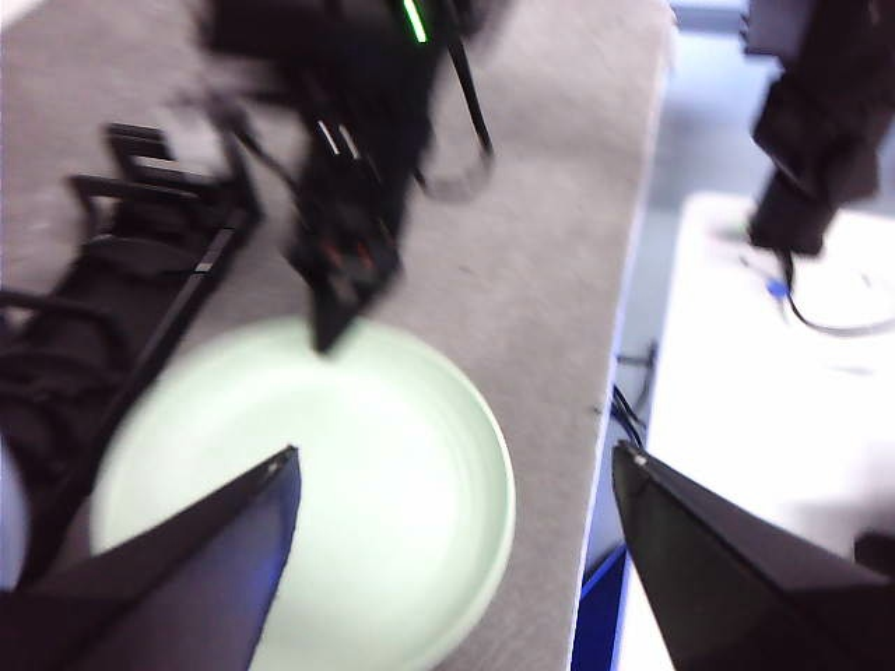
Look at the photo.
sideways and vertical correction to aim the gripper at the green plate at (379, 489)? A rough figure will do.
46 millimeters to the left, then 143 millimeters down.
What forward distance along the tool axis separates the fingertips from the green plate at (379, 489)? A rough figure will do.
Roughly 202 millimeters.
